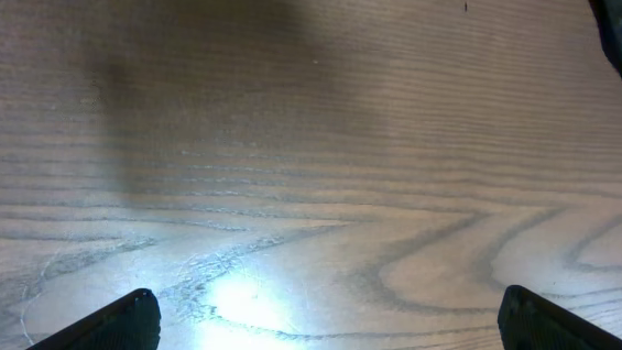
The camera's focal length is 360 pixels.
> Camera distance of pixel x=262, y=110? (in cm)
Close to 20.3 centimetres.
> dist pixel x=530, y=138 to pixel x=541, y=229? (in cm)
Around 7.5 centimetres.
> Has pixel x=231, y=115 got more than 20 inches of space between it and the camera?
No
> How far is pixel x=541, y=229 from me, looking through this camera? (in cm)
I'd say 27.9 centimetres.
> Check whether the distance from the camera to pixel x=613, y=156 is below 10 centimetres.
No
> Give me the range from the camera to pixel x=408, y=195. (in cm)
Around 23.8 centimetres.
